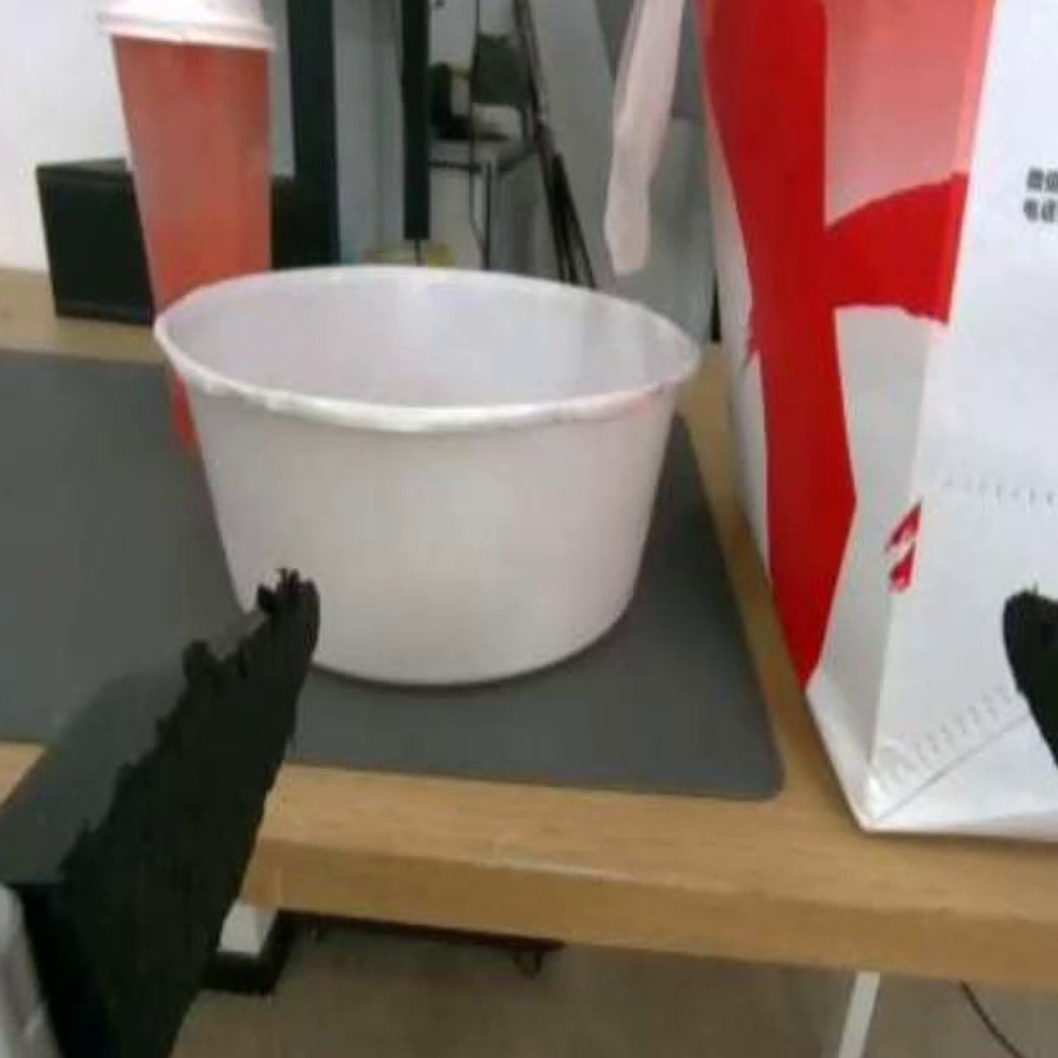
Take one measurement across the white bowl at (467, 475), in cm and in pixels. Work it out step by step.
Physical size ≈ 17.8 cm
Opposite edges: (208, 475), (658, 475)
Size in pixels = 658 - 208 = 450 px
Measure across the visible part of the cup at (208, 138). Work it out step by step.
Physical size ≈ 7.2 cm
Opposite edges: (131, 153), (269, 127)
Size in pixels = √((269 - 131)² + (153 - 127)²) = 140 px
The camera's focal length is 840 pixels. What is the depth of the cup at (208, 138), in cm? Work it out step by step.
Distance = focal length · physical size / size in pixels = 840 · 7.2 / 140 = 43.2 cm
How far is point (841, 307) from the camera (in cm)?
27.3
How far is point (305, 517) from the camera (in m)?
0.30
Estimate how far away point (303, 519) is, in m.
0.30
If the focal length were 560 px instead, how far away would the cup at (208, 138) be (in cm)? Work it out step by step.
Distance = focal length · physical size / size in pixels = 560 · 7.2 / 140 = 28.8 cm
